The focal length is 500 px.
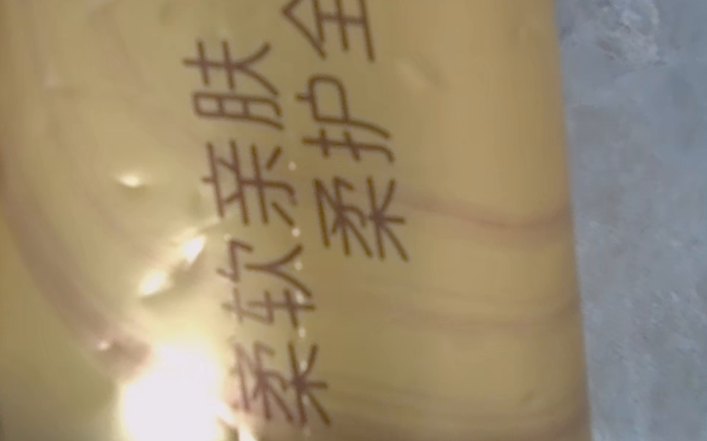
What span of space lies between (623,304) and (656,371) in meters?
0.020

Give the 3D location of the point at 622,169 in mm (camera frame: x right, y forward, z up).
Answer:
(76, 147, 14)

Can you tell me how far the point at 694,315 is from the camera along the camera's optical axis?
5.92 inches

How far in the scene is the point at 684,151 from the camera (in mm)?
149

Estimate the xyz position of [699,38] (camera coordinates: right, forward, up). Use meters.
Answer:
(0.099, 0.148, 0.049)

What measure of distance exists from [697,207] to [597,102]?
0.132 feet

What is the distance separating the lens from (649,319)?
5.86 inches

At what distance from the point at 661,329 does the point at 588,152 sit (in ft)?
0.167

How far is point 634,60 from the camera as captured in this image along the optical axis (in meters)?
0.146

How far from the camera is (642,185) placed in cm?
14.8

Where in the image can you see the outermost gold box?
(272, 102)

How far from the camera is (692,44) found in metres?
0.148

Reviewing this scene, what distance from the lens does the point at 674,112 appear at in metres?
0.148

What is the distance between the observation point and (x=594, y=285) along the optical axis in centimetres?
14.7
